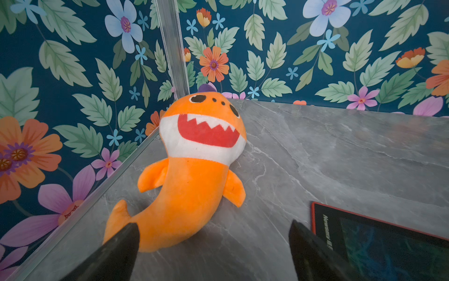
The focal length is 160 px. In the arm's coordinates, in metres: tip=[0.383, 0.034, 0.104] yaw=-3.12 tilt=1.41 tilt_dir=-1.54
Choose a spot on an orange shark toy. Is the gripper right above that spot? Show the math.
Orange shark toy: at (201, 128)
Where the gripper would land: (224, 280)
Gap right in the image ≈ -0.022 m
Gap up in the image ≈ 0.111 m
Image right, in the arm's axes = (cos(yaw), sin(yaw)) = (cos(-3.12), sin(-3.12)) = (-1.000, -0.022)
Image up, in the arm's axes = (-sin(yaw), cos(yaw)) = (0.022, -1.000)
Move = gap right × image right + gap up × image up = -0.022 × (-1.000, -0.022) + 0.111 × (0.022, -1.000) = (0.024, -0.111) m
New position = tip + move = (0.383, 0.034) + (0.024, -0.111) = (0.407, -0.077) m
Length of the move = √(0.024² + (-0.111)²) = 0.114 m
Lined up (within 0.02 m)? 0.114 ≥ 0.02, so no
